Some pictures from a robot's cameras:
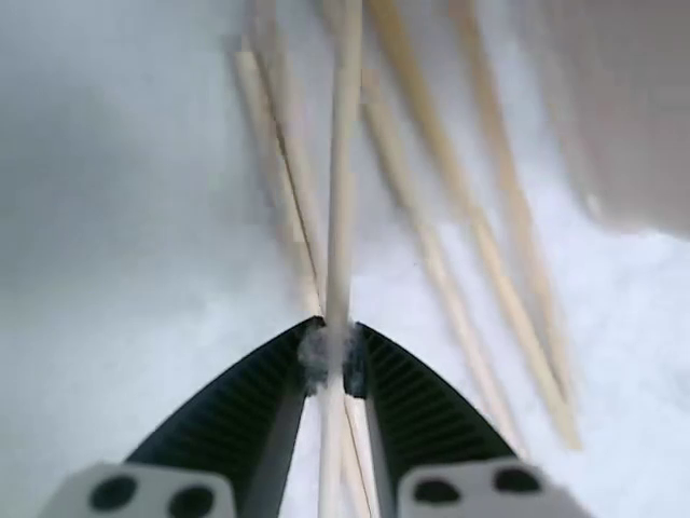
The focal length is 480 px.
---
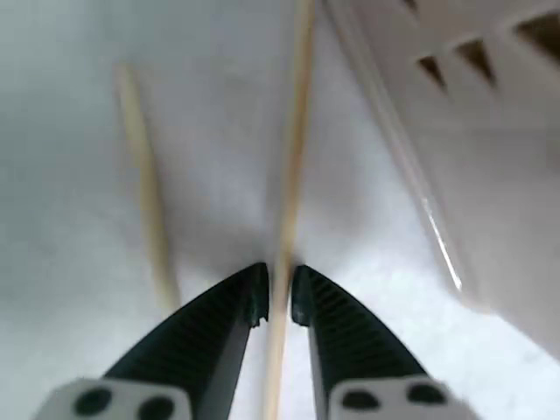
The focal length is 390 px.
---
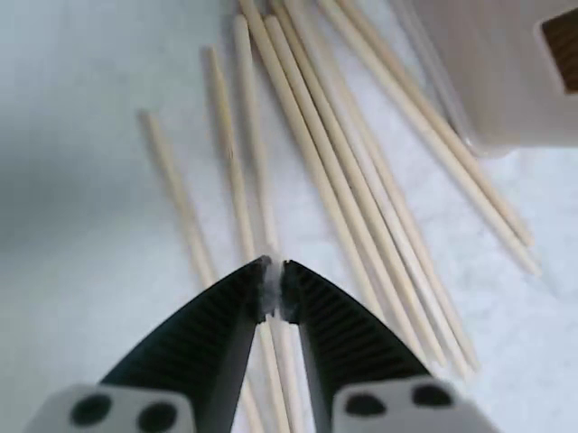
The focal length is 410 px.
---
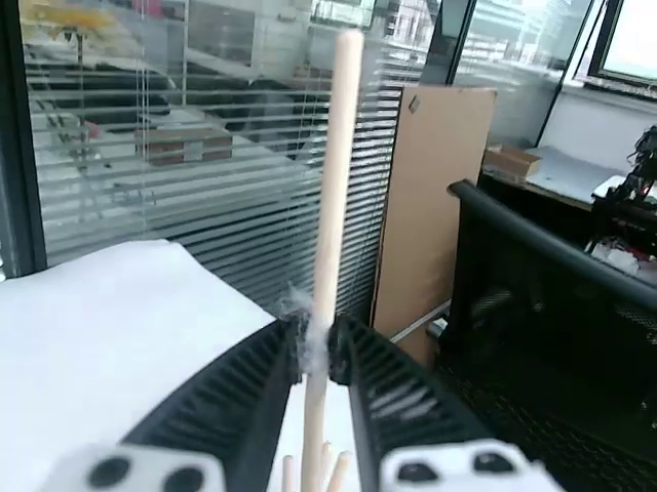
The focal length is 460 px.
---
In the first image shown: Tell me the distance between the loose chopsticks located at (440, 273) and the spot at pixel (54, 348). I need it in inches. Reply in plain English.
5.5 inches
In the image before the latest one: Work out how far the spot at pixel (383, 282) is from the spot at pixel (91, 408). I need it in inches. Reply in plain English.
Best guess: 5.2 inches.
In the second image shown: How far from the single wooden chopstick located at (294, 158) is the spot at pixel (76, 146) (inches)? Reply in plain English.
Looks like 2.9 inches.
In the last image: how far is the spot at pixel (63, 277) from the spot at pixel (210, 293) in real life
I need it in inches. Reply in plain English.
Somewhere around 7.1 inches.
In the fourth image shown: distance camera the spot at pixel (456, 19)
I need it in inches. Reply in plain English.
The depth is 44.8 inches.
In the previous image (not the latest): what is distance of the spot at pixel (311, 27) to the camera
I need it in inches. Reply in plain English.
Somewhere near 6.9 inches.
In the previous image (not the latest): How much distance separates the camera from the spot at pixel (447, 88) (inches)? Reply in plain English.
It's about 7.4 inches away.
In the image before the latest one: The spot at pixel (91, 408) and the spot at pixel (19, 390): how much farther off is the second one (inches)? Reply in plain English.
The spot at pixel (19, 390) sits 4.1 inches further back.
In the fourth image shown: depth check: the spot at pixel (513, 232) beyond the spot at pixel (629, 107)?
no
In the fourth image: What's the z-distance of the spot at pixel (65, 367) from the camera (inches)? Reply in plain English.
Estimated at 18.5 inches.
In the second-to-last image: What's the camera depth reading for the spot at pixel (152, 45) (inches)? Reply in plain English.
Its depth is about 6.8 inches.
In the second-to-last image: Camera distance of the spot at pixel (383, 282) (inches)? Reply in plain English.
It's roughly 7.2 inches from the lens.
